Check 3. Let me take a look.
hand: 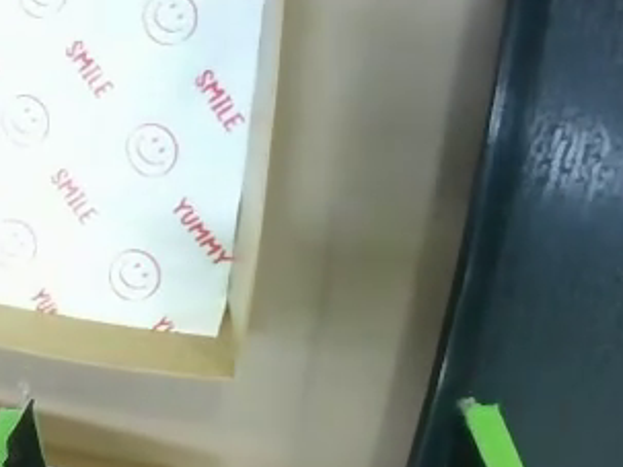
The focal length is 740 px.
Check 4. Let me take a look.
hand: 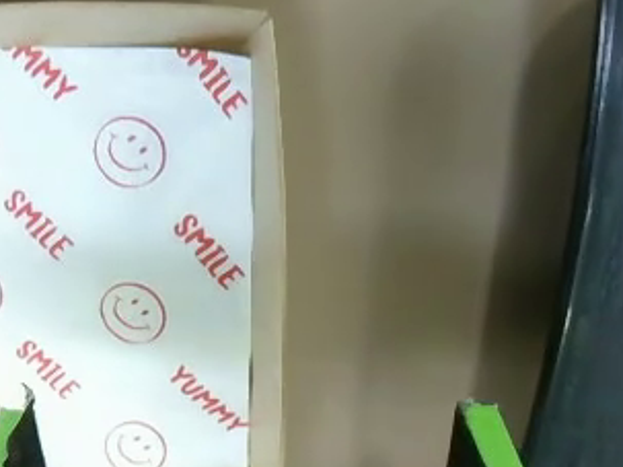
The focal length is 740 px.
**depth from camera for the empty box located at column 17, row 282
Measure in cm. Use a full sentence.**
The distance from the camera to the empty box located at column 17, row 282 is 18.7 cm.

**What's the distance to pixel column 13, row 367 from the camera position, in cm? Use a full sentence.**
From where the picture was taken, pixel column 13, row 367 is about 19.7 cm away.

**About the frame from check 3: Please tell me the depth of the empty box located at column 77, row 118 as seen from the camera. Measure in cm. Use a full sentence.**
From the lens, the empty box located at column 77, row 118 is about 23.7 cm away.

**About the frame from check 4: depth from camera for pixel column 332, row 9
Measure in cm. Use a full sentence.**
The camera is separated from pixel column 332, row 9 by 16.2 cm.

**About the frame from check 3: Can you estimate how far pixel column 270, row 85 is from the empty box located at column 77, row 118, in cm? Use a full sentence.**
Between the empty box located at column 77, row 118 and pixel column 270, row 85, the distance is 6.6 cm.

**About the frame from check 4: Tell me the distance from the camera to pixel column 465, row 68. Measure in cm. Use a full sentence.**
The camera is separated from pixel column 465, row 68 by 16.6 cm.

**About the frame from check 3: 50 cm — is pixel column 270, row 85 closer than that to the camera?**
yes

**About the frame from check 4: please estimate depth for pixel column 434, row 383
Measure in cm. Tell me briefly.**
The depth at pixel column 434, row 383 is 19.7 cm.

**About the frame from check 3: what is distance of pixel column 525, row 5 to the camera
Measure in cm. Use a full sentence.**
The estimated depth of pixel column 525, row 5 from the camera is 20.0 cm.

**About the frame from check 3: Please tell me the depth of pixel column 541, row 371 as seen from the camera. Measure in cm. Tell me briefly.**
Pixel column 541, row 371 sits 24.8 cm from the camera.

